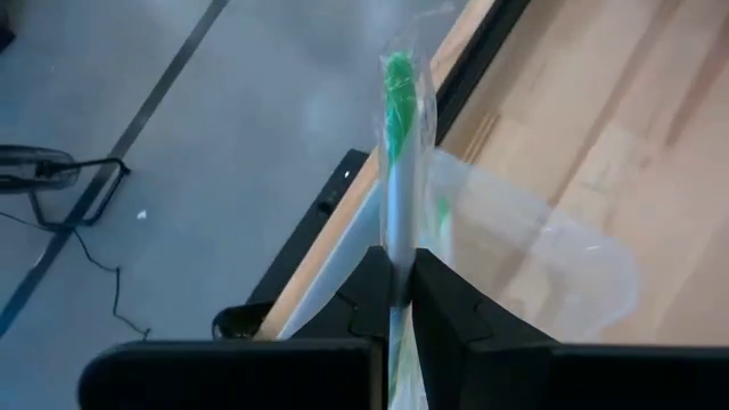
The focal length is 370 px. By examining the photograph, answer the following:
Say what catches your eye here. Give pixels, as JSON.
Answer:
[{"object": "wrapped green toothbrush", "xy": [395, 137]}]

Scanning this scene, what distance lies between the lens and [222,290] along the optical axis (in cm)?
127.3

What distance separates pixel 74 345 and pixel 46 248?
43.8 cm

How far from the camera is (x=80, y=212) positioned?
4.862 feet

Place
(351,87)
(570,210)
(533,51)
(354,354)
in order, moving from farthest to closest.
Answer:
1. (351,87)
2. (533,51)
3. (570,210)
4. (354,354)

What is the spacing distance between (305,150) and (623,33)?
3.662ft

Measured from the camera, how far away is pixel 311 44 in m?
1.397

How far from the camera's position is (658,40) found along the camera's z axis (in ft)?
0.867

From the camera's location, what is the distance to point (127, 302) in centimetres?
135.9

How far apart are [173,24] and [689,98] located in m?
1.864

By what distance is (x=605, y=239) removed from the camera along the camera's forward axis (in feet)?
0.811

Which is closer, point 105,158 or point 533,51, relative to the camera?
point 533,51

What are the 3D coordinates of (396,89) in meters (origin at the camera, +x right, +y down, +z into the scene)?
(0.007, -0.026, 0.082)

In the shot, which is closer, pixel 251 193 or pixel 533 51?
pixel 533 51

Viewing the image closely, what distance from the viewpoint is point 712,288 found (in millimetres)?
227

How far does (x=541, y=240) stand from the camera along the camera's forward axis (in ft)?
0.843

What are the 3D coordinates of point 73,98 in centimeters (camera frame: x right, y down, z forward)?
(-133.2, -49.8, 165.6)

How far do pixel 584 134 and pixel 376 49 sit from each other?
3.902ft
